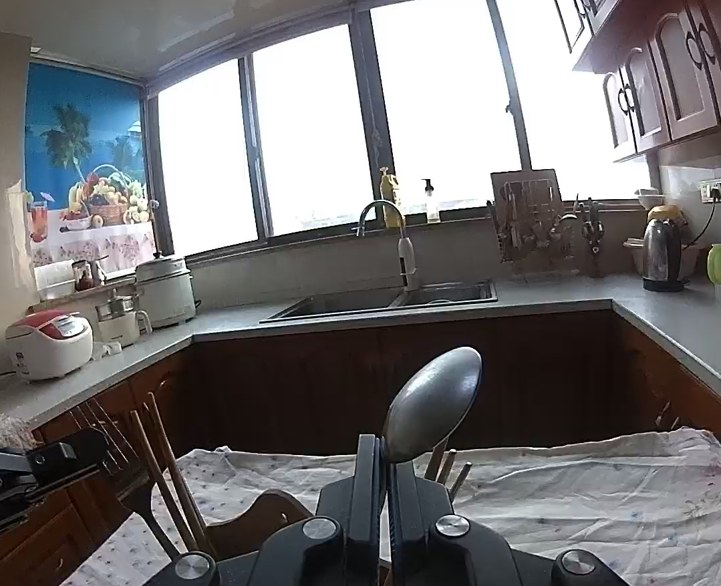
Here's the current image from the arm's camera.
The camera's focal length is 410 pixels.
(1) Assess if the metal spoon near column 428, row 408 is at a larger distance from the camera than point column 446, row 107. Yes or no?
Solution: no
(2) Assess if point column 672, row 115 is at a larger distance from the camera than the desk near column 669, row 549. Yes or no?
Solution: yes
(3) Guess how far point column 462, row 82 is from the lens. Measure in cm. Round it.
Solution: Estimated at 165 centimetres.
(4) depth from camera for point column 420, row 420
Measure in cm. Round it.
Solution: I'd estimate 10 centimetres.
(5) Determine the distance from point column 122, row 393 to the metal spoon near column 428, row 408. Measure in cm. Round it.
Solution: About 123 centimetres.
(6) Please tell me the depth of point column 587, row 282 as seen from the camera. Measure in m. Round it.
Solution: About 1.25 metres.
